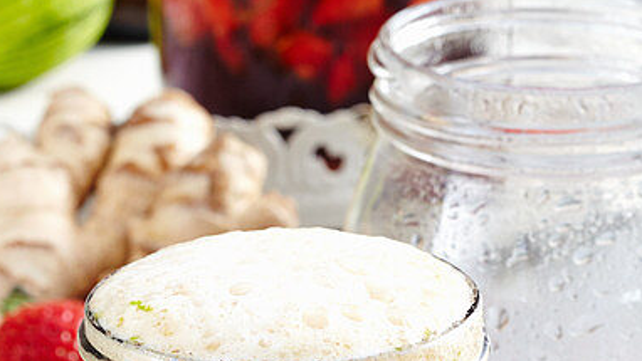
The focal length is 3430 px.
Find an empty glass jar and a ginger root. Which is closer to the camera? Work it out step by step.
Empty glass jar: pixel (587, 291), depth ≈ 68.6 cm
Ginger root: pixel (138, 177), depth ≈ 82.1 cm
Depths: 68.6 < 82.1
Closer to the camera: empty glass jar
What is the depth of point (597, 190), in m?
0.685
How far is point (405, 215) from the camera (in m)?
0.699
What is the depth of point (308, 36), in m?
0.854
